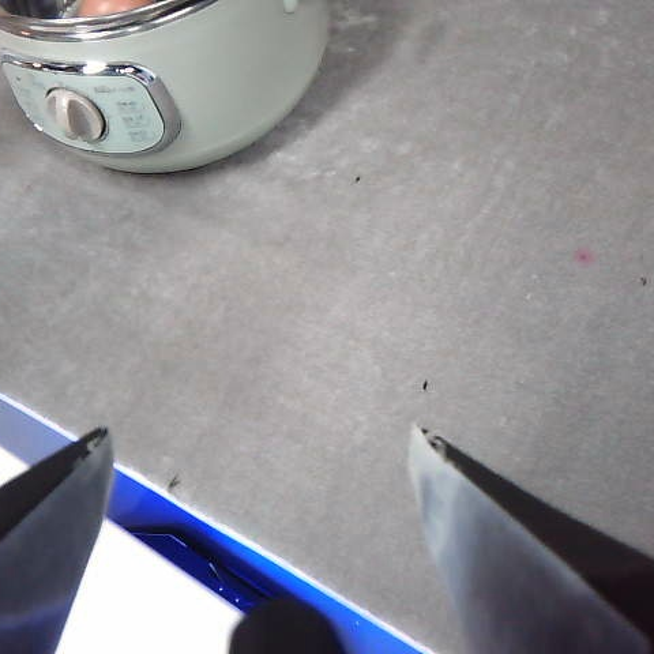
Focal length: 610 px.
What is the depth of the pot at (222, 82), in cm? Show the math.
Actual span ≈ 20.2 cm
Opposite edges: (11, 87), (307, 87)
Apparent span = 307 - 11 = 296 px
Depth = focal length * actual span / apparent span = 610 * 20.2 / 296 = 41.6 cm
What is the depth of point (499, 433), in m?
0.35
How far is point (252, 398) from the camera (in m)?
0.38
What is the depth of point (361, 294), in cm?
40.0
